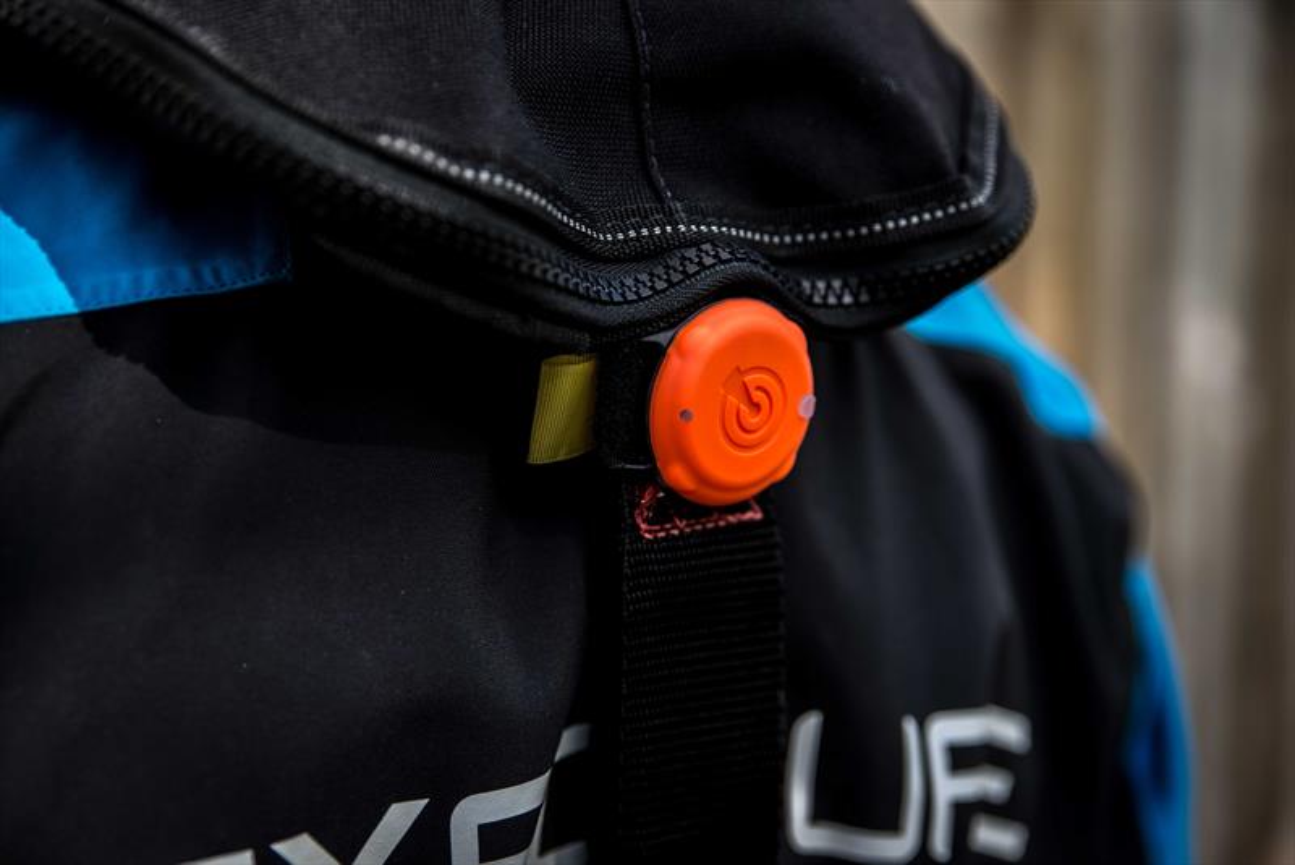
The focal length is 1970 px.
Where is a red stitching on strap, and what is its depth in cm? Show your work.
Location: (677, 524)
Endpoints: (635, 515), (763, 517)
Apparent size = sqrt((763 - 635)^2 + (517 - 515)^2) = 128 px
True size: about 3.2 cm
Distance = focal length * true size / apparent size = 1970 * 3.2 / 128 = 49.2 cm
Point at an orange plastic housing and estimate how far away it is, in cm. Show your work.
Location: (730, 402)
Endpoints: (701, 502), (761, 302)
Apparent size = sqrt((761 - 701)^2 + (502 - 302)^2) = 209 px
True size: about 5.1 cm
Distance = focal length * true size / apparent size = 1970 * 5.1 / 209 = 48.1 cm
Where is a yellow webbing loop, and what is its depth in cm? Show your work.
Location: (564, 409)
Endpoints: (552, 462), (575, 355)
Apparent size = sqrt((575 - 552)^2 + (462 - 355)^2) = 109 px
True size: about 2.6 cm
Distance = focal length * true size / apparent size = 1970 * 2.6 / 109 = 47.0 cm
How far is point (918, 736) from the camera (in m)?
0.570
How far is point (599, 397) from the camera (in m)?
0.473
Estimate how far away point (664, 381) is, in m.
0.473
